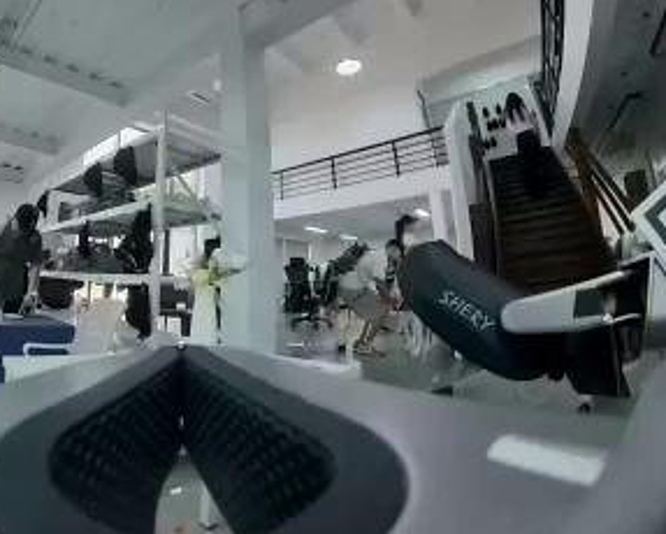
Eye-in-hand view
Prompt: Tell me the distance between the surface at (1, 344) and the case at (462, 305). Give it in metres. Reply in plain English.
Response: They're about 2.40 m apart.

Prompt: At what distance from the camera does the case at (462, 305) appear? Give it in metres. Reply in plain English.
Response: It's 0.33 m away.

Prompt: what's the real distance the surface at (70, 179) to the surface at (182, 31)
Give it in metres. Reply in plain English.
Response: About 1.62 m.

